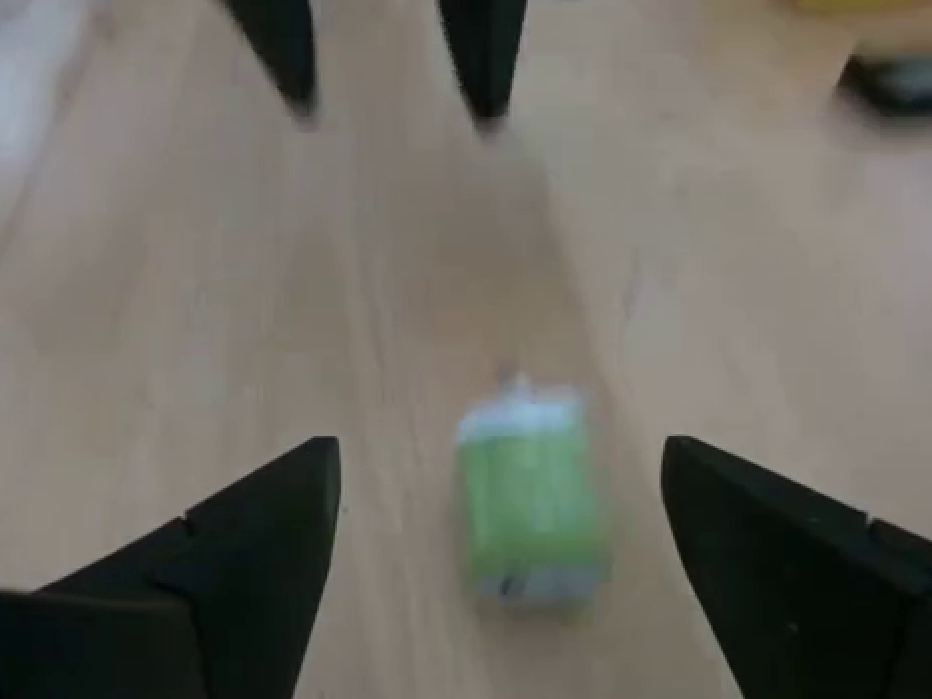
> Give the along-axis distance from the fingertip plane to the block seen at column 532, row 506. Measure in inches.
0.6 in
